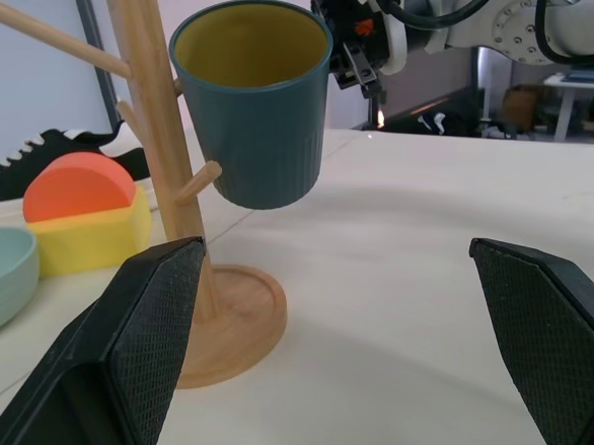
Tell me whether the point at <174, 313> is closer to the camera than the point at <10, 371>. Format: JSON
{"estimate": true}
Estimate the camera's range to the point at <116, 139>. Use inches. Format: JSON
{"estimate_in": 20.2}
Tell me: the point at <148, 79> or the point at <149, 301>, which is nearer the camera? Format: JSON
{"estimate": "point at <149, 301>"}
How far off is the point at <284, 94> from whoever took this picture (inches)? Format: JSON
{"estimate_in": 7.5}
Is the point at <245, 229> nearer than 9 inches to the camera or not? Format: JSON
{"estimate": false}
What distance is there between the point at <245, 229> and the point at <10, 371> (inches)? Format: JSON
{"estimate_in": 9.6}
